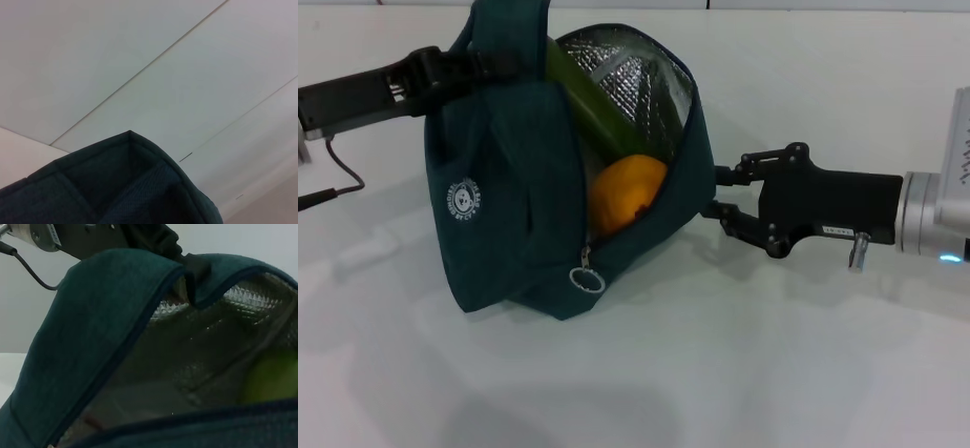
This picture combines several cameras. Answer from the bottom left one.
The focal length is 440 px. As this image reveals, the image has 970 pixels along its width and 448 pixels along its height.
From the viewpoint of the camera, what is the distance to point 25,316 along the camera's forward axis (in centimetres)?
147.0

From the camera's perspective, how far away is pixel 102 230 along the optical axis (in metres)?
0.31

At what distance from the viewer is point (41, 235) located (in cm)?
35.6

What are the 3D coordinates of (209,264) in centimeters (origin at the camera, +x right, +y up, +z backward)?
(3.8, 4.5, -28.0)

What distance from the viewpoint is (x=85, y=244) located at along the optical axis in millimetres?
332

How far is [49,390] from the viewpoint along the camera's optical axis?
22.5 cm

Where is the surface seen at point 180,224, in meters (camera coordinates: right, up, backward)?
(0.065, 0.230, -0.915)

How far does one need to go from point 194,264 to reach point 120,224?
56 millimetres

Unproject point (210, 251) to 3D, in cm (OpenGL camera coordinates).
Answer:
(11.1, 15.2, -80.4)

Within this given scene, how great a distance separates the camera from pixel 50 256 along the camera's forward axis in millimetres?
1371

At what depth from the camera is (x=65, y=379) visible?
0.22 m

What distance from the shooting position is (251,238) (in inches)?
27.12

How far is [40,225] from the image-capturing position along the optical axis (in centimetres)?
35.2
